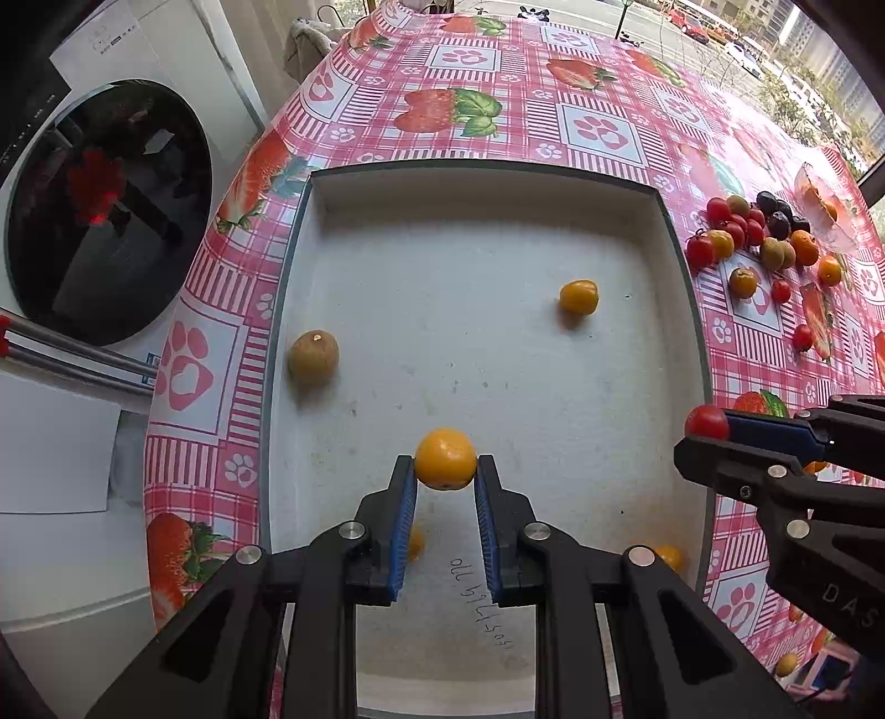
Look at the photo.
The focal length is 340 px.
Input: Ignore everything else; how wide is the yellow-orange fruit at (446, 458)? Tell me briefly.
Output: 21 mm wide.
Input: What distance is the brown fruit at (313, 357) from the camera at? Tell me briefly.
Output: Somewhere near 152 mm.
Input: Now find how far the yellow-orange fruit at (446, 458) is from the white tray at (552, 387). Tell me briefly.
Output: roughly 82 mm
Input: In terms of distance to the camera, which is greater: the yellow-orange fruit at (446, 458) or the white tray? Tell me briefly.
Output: The farther one is the white tray.
